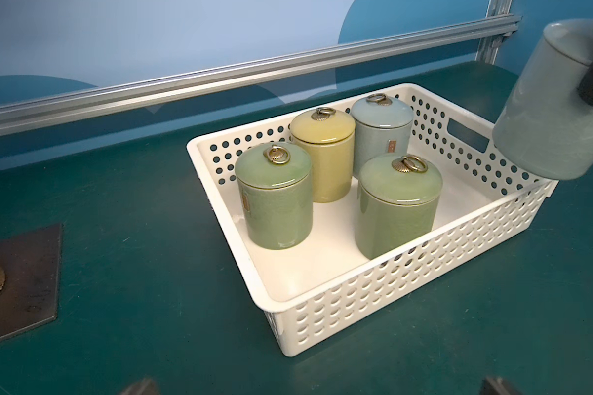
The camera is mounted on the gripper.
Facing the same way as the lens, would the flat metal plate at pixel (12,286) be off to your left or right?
left
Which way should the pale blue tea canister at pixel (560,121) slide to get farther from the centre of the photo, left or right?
right
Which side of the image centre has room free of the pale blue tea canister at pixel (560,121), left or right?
left
